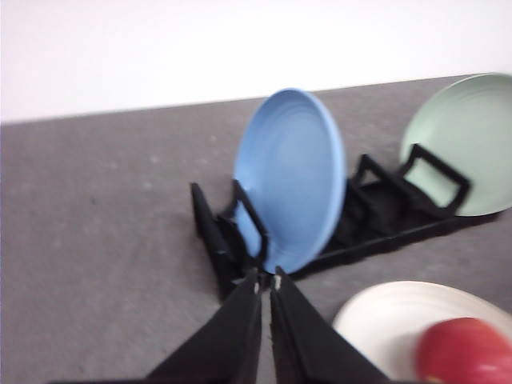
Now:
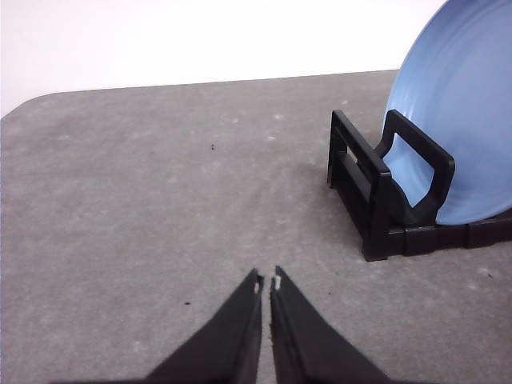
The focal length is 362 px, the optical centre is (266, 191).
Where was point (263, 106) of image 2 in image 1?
[140, 146]
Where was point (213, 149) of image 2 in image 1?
[93, 203]
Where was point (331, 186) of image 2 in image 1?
[198, 237]
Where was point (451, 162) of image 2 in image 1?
[267, 237]
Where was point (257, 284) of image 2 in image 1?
on the gripper
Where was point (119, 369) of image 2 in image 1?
out of view
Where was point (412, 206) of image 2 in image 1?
[252, 256]
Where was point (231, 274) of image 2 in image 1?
[116, 335]
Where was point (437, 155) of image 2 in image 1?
[259, 229]
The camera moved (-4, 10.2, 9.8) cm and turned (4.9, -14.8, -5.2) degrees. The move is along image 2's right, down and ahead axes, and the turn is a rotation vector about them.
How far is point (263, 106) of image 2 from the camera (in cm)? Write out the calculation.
In image 1: (140, 146)
Lens distortion: small
Corrected for the turn = (140, 146) rotated by (-4.9, 14.8, 5.2) degrees = (242, 172)
Shift in y = 172 − 106 = 66 px
Pixels from centre = 172 − 191 = -19 px
Depth = (focal length × move down − pixels from centre × move ahead) ÷ shift = (362 × 10.2 − (-19) × 9.8) ÷ 66 = (3692.4 − (-186.2)) ÷ 66 = 3878.6 ÷ 66 = 58.8 cm
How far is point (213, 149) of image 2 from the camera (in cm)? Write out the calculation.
In image 1: (93, 203)
Lens distortion: small
Corrected for the turn = (93, 203) rotated by (-4.9, 14.8, 5.2) degrees = (195, 221)
Shift in y = 221 − 149 = 72 px
Pixels from centre = 221 − 191 = 30 px
Depth = (focal length × move down − pixels from centre × move ahead) ÷ shift = (362 × 10.2 − 30 × 9.8) ÷ 72 = (3692.4 − 294) ÷ 72 = 3398.4 ÷ 72 = 47.2 cm
